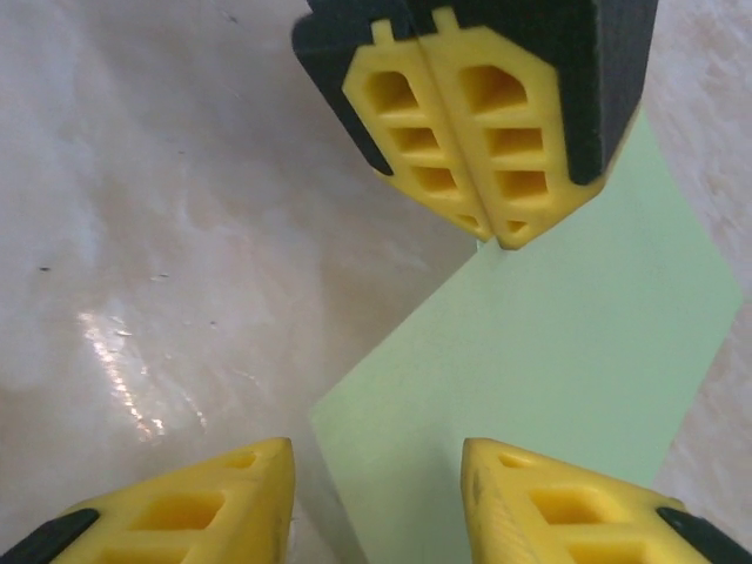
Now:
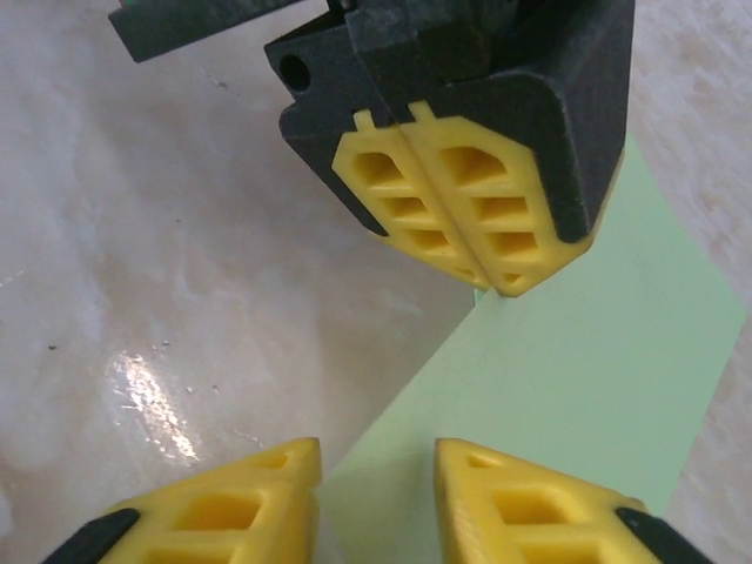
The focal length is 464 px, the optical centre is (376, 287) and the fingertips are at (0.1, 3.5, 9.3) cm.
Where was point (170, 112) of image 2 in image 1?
[177, 41]
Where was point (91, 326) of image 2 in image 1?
[86, 250]
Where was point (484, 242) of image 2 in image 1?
[492, 183]
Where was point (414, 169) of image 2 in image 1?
[429, 93]
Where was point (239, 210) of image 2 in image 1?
[245, 148]
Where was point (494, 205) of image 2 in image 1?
[508, 138]
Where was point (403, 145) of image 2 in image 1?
[421, 62]
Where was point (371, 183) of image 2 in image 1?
[382, 110]
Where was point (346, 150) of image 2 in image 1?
[359, 69]
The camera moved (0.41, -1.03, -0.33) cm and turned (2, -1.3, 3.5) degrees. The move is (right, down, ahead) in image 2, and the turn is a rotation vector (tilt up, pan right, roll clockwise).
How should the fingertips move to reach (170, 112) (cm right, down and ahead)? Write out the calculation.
In image 1: (177, 41)
Lens distortion: small
Without the rotation = (177, 41) rotated by (-2, 1.3, -3.5) degrees = (179, 75)
Parallax in y = 75 − 112 = -37 px
Pixels from centre = 75 − 287 = -212 px
Depth = (focal length × move down − pixels from centre × move ahead) ÷ parallax = (464 × (-1.03) − (-212) × (-0.33)) ÷ (-37) = (-477.92 − 69.96) ÷ (-37) = -547.88 ÷ (-37) = 14.8 cm
Right of the camera = (x − centre x) × depth ÷ focal length = (170 − 376) × 14.8 ÷ 464 = -6.6 cm
Down from the camera = (y − centre y) × depth ÷ focal length = (112 − 287) × 14.8 ÷ 464 = -5.6 cm
Offset = (right, down, depth) − fingertips = (-6.6, -5.6, 14.8) − (0.1, 3.5, 9.3) = (-6.7, -9.1, 5.5) cm
Between the fingers? no
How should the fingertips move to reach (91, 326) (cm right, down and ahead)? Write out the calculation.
In image 1: (86, 250)
Lens distortion: small
Without the rotation = (86, 250) rotated by (-2, 1.3, -3.5) degrees = (100, 284)
Parallax in y = 284 − 326 = -42 px
Pixels from centre = 284 − 287 = -3 px
Depth = (focal length × move down − pixels from centre × move ahead) ÷ parallax = (464 × (-1.03) − (-3) × (-0.33)) ÷ (-42) = (-477.92 − 0.99) ÷ (-42) = -478.91 ÷ (-42) = 11.4 cm
Right of the camera = (x − centre x) × depth ÷ focal length = (91 − 376) × 11.4 ÷ 464 = -7.0 cm
Down from the camera = (y − centre y) × depth ÷ focal length = (326 − 287) × 11.4 ÷ 464 = 1.0 cm
Offset = (right, down, depth) − fingertips = (-7.0, 1.0, 11.4) − (0.1, 3.5, 9.3) = (-7.1, -2.5, 2.1) cm
Between the fingers? no
